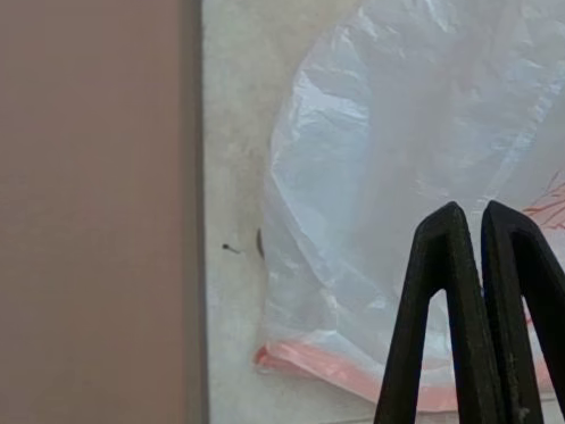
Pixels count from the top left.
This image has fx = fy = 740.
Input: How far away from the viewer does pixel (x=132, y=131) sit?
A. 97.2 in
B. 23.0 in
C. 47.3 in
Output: B
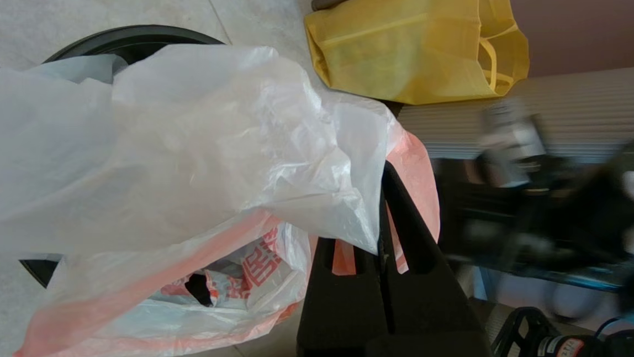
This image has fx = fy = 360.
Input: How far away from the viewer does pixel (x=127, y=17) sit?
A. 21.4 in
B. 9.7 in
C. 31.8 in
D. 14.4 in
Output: A
